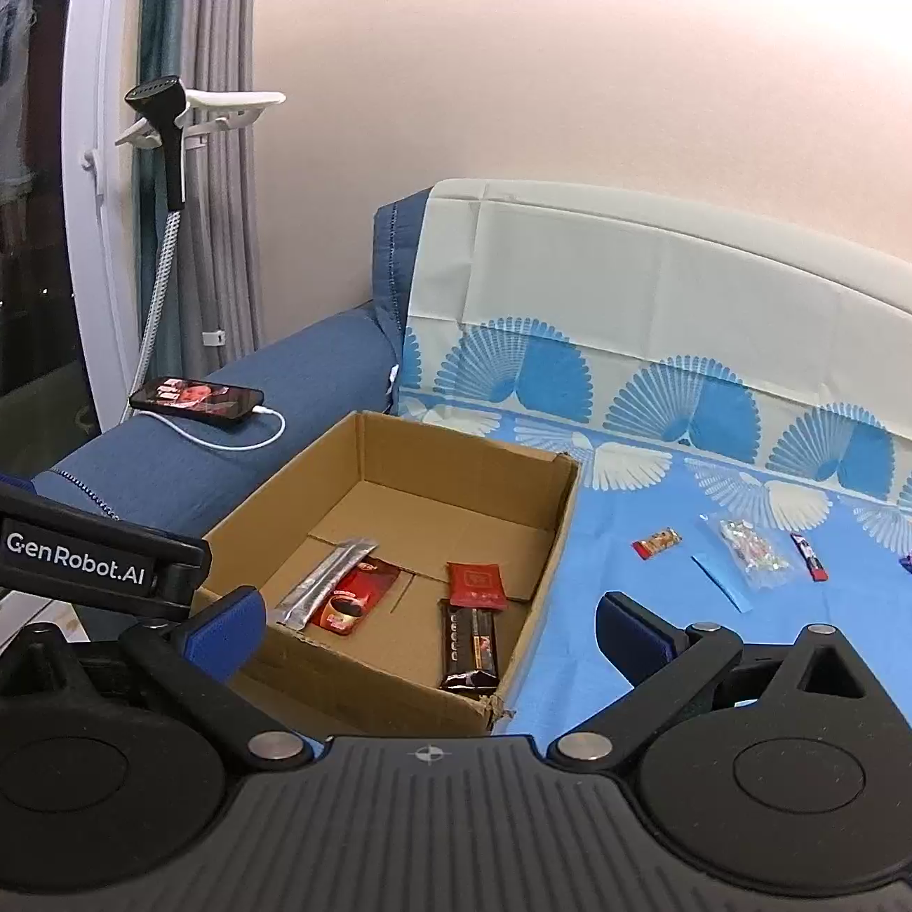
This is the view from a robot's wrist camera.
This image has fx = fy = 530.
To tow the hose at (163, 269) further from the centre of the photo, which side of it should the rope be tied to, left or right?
left
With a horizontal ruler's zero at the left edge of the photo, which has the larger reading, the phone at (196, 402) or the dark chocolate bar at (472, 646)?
the dark chocolate bar
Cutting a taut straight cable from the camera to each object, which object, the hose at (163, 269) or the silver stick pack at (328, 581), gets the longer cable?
the hose
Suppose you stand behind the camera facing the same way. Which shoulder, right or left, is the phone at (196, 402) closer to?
left
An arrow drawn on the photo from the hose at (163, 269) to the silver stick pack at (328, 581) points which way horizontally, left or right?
right
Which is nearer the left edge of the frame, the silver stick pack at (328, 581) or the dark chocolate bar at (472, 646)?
the silver stick pack
